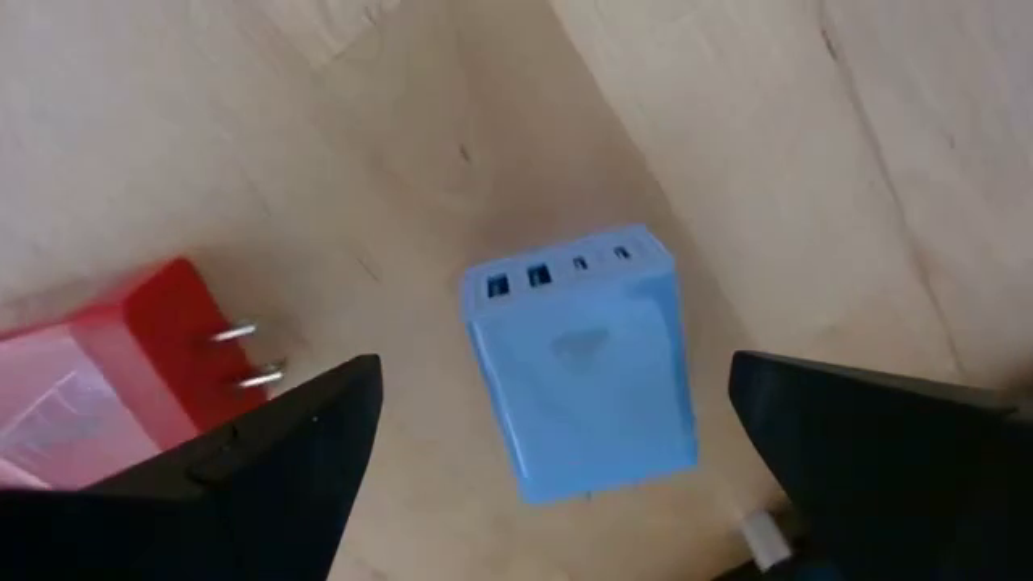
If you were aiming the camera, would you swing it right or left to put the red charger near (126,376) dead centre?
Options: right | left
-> left
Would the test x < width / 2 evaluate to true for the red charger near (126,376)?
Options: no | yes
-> yes
